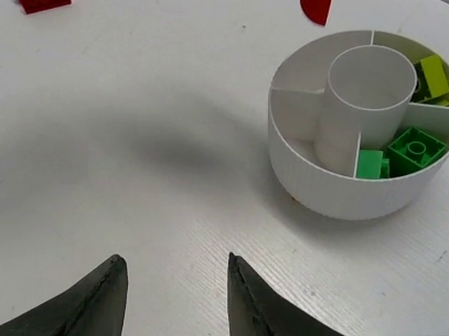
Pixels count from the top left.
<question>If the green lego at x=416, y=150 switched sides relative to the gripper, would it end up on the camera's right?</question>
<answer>no</answer>
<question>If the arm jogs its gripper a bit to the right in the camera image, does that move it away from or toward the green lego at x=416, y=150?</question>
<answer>toward</answer>
